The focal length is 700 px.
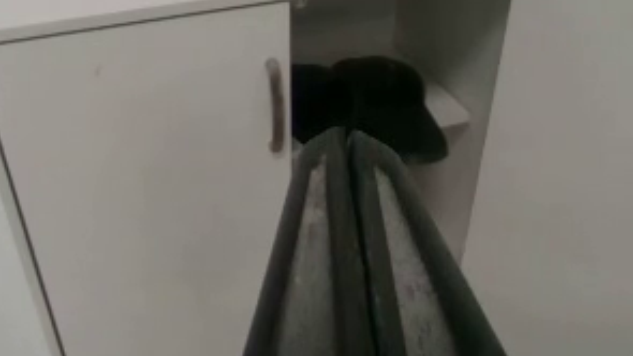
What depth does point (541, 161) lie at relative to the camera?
65.2 centimetres

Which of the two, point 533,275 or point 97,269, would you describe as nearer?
point 97,269

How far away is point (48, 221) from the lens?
1.645 ft

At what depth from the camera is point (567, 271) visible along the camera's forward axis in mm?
700

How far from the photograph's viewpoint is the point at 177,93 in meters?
0.491

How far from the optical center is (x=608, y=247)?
0.665 meters

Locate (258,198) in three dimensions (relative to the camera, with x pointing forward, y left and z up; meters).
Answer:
(0.573, 0.047, -0.016)

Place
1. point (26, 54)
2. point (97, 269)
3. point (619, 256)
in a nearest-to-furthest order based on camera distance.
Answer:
point (26, 54) → point (97, 269) → point (619, 256)

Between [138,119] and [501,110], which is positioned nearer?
[138,119]

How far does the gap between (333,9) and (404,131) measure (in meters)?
0.203

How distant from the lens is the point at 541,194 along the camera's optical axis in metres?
0.669

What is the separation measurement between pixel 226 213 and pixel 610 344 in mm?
421

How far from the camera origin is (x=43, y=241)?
50.8 centimetres

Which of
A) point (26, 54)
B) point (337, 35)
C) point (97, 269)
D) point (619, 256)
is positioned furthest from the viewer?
point (337, 35)

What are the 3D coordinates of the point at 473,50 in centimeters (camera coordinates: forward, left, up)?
(67.5, -14.6, 12.0)

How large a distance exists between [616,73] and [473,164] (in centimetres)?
17.4

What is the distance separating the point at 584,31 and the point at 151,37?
0.339m

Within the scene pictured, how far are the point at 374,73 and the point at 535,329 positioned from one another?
318 millimetres

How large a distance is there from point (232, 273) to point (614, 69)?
354mm

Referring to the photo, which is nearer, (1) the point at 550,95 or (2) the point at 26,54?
(2) the point at 26,54

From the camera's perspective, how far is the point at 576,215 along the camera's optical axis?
663mm

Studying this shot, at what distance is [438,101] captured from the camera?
2.407ft

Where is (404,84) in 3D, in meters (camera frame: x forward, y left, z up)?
(0.713, -0.087, 0.094)
